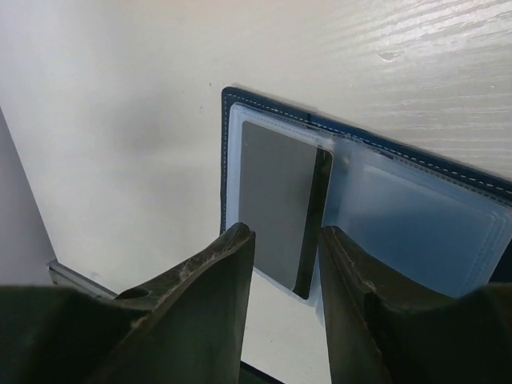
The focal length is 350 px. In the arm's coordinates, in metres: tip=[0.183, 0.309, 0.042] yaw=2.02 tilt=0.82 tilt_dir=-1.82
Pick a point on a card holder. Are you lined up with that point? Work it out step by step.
Card holder: at (459, 227)
Where the gripper would land if lowered vertically: (316, 214)
Gap right in the picture ≈ 0.062 m
Gap up in the picture ≈ 0.013 m, after correcting for the viewing angle (in raw pixels, the point is below the landing spot)
Picture right, in the arm's axes = (cos(yaw), sin(yaw)) = (cos(2.02), sin(2.02)) = (-0.434, 0.901)
Picture up, in the arm's axes = (-sin(yaw), cos(yaw)) = (-0.901, -0.434)
Move = gap right · picture right + gap up · picture up = 0.062 · (-0.434, 0.901) + 0.013 · (-0.901, -0.434) = (-0.039, 0.050) m
Goal = tip + move = (0.183, 0.309) + (-0.039, 0.050) = (0.144, 0.359) m
Length of the move = √((-0.039)² + 0.050²) = 0.063 m
Lined up (within 0.02 m)? 0.063 ≥ 0.02, so no
